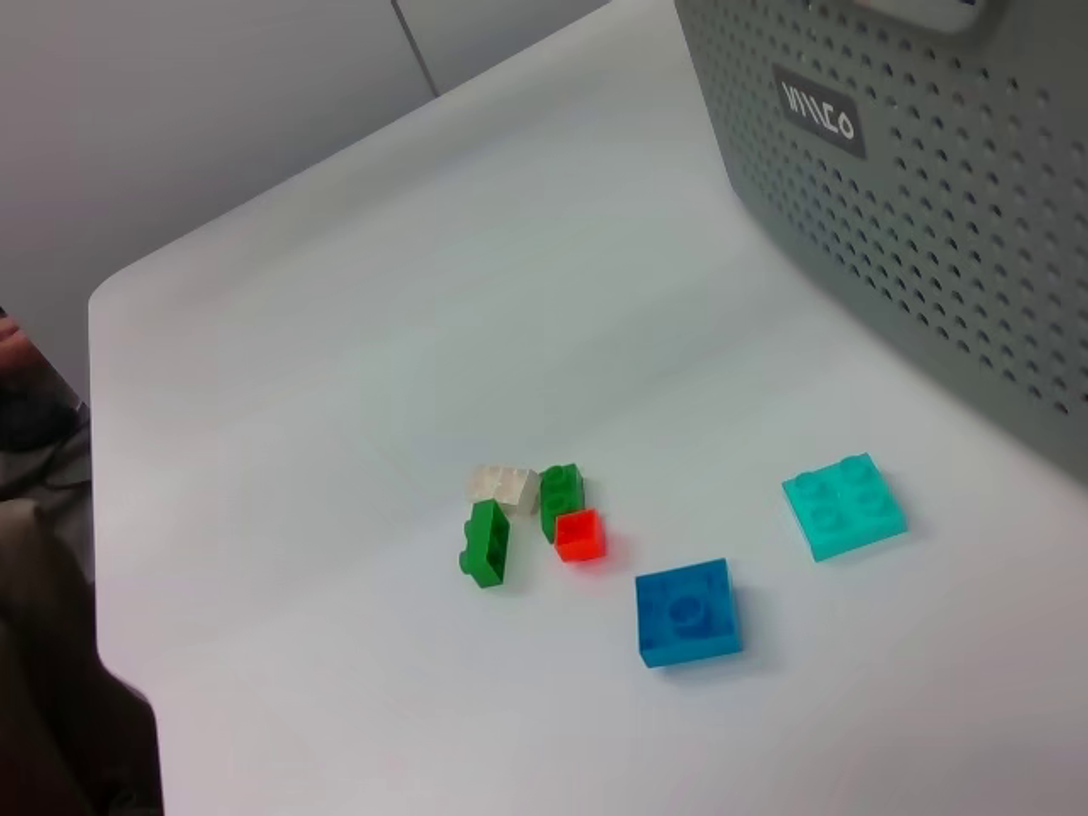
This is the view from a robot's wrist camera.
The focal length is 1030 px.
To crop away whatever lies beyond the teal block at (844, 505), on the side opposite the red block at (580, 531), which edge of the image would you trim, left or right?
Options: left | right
right
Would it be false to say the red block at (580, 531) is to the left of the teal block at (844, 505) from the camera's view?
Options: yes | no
no
